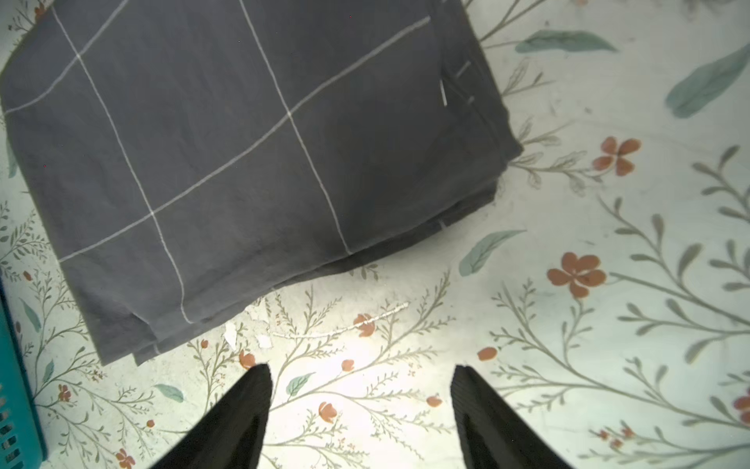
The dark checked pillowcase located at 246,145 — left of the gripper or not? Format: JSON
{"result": true}
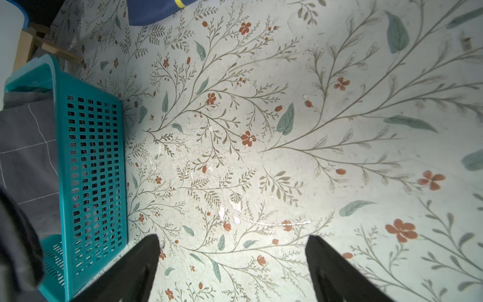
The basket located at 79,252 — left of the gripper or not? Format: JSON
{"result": true}
